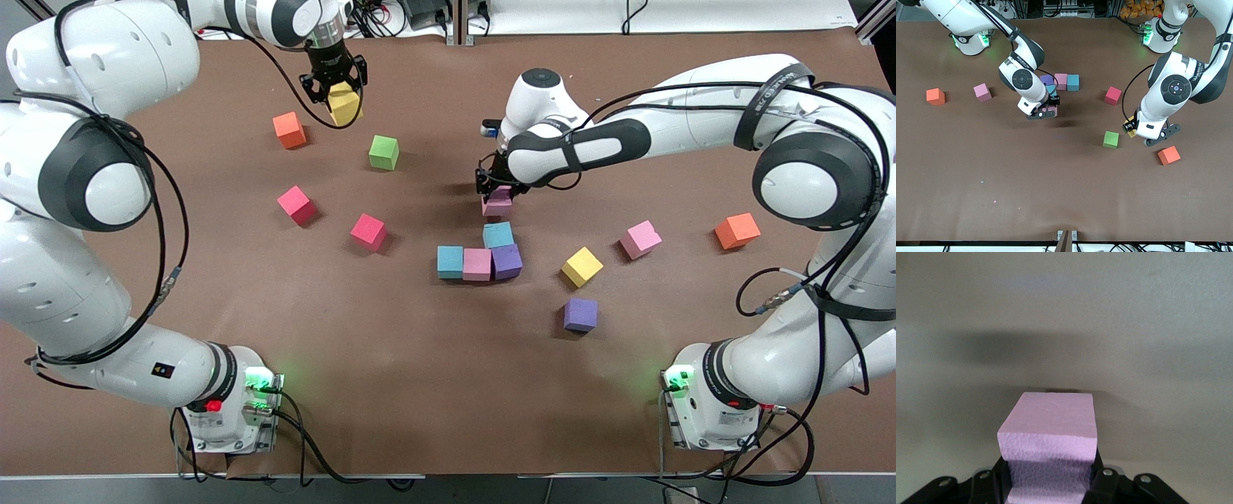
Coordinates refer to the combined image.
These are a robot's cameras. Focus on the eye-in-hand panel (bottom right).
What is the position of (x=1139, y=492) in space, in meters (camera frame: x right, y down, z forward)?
(0.037, 0.057, 0.101)

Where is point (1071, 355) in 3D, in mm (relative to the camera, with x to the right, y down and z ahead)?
(5, -22, 190)

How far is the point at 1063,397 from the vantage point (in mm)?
163

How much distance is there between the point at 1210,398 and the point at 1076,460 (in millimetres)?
140

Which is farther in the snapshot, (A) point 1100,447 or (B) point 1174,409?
(A) point 1100,447

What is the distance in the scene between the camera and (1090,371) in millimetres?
191

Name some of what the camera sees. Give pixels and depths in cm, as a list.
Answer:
- pink block (1048, 433): 11.5 cm

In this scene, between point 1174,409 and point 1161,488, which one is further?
point 1174,409

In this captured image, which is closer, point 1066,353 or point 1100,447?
point 1066,353

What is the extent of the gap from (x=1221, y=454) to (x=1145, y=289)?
0.17 metres

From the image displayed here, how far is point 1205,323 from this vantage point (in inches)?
6.44

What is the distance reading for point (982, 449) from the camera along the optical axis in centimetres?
23.9

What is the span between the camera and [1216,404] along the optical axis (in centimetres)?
18.0

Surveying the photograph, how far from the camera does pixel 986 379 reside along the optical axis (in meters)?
0.21

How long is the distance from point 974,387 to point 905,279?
122 mm

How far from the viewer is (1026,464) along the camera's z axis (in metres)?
0.12

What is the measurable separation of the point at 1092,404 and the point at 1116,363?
0.05 metres

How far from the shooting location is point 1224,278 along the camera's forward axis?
153mm
